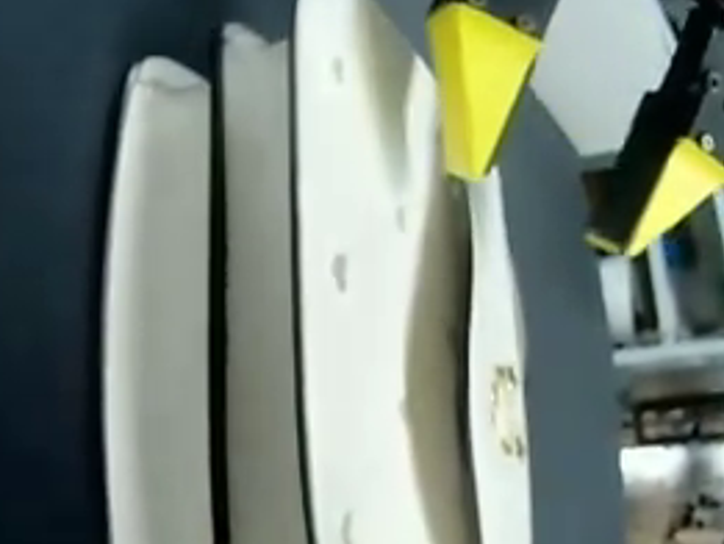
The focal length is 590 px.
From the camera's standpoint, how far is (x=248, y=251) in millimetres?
134

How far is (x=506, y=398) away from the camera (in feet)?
0.524

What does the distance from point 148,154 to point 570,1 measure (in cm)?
41.4

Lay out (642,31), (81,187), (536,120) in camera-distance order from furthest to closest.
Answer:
1. (536,120)
2. (642,31)
3. (81,187)

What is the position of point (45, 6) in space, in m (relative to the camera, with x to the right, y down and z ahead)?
(-0.080, -0.077, 0.131)

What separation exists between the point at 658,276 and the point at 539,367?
231.5 cm

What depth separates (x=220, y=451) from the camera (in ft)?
0.438

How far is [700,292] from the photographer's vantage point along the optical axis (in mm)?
2404

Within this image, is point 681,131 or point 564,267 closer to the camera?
point 681,131

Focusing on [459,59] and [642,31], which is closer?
[459,59]

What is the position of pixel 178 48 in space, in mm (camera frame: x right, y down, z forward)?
(-54, -73, 169)

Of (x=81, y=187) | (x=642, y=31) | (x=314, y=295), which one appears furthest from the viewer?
(x=642, y=31)

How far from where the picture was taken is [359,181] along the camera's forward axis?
5.19 inches

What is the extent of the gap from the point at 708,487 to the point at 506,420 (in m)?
4.220

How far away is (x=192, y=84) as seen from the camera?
16.5 centimetres

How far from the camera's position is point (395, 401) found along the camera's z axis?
0.417 feet

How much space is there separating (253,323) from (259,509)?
4.0 cm

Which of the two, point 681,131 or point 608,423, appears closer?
point 681,131

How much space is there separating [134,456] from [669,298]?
2608mm

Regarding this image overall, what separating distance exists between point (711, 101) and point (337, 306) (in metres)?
0.122

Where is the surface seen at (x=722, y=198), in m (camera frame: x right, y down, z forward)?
(1.559, -0.425, 2.252)

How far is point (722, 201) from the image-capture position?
2.249 metres

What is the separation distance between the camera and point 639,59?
1.637ft
